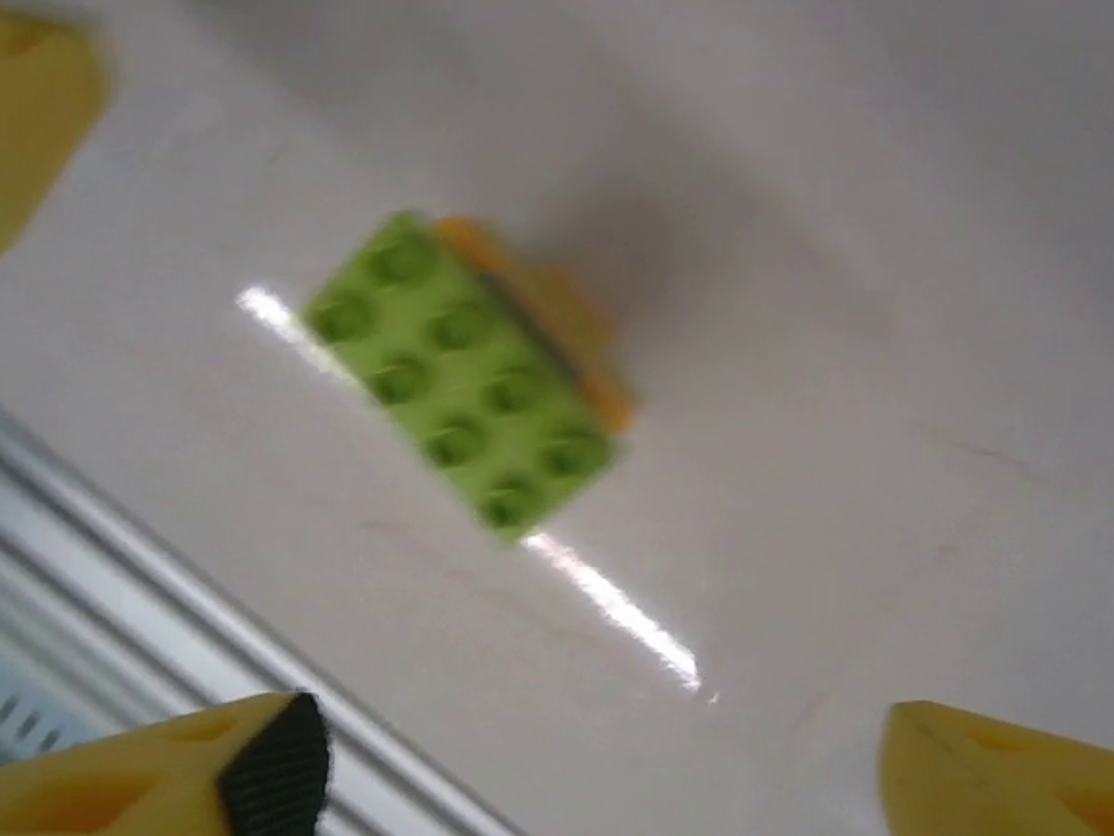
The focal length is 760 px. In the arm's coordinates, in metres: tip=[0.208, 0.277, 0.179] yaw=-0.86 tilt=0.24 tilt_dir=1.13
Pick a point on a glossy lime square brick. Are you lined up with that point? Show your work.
Glossy lime square brick: pixel (492, 411)
Going straight down, the gripper lands at: (651, 436)
Gap right in the image ≈ -0.027 m
Gap up in the image ≈ 0.028 m
Image right, in the arm's axes = (cos(yaw), sin(yaw)) = (cos(-0.86), sin(-0.86)) = (0.652, -0.758)
Image up, in the arm's axes = (-sin(yaw), cos(yaw)) = (0.758, 0.652)
Move = gap right × image right + gap up × image up = -0.027 × (0.652, -0.758) + 0.028 × (0.758, 0.652) = (0.004, 0.039) m
Target = tip + move = (0.208, 0.277) + (0.004, 0.039) = (0.212, 0.316) m
Distance to move = √(0.004² + 0.039²) = 0.039 m
Lined up (within 0.02 m)? 0.039 ≥ 0.02, so no
